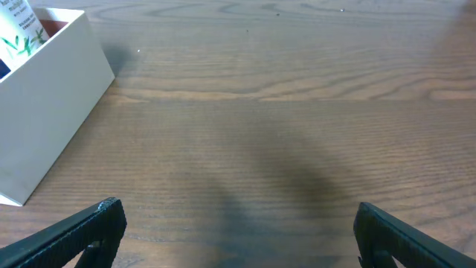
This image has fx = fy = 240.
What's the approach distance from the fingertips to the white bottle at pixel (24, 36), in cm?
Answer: 18.6 cm
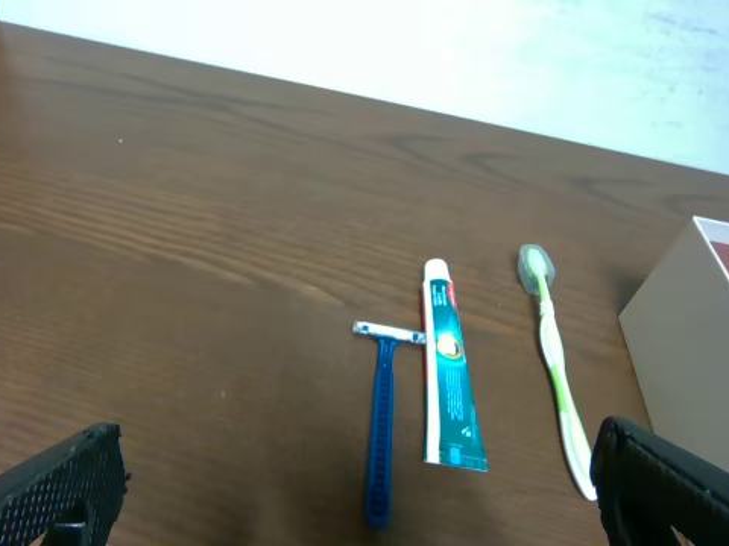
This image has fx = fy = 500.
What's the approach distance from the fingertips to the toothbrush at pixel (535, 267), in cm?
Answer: 25.2 cm
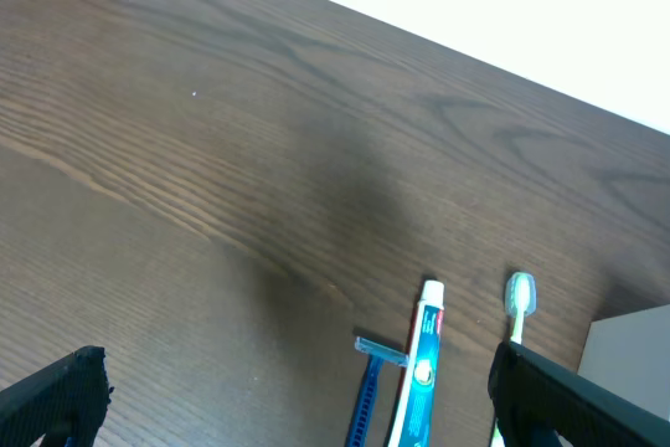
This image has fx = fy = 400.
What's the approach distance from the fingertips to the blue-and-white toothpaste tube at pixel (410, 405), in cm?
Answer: 14.3 cm
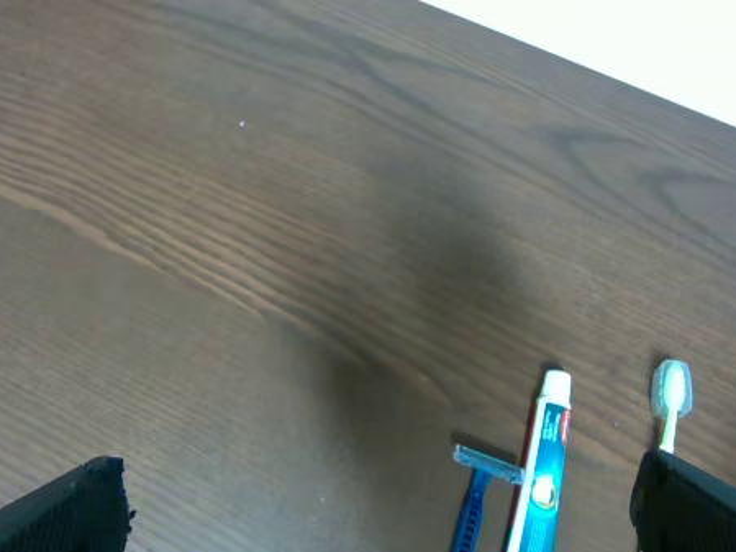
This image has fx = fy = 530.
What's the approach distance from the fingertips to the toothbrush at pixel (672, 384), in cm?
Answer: 21.5 cm
